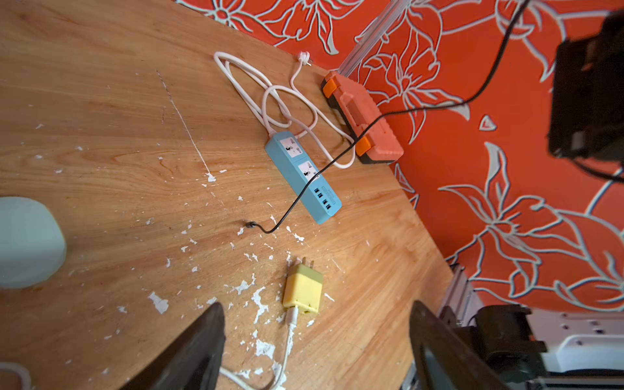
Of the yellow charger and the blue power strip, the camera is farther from the blue power strip.
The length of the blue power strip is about 156 millimeters.
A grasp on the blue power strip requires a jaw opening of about 57 millimeters.
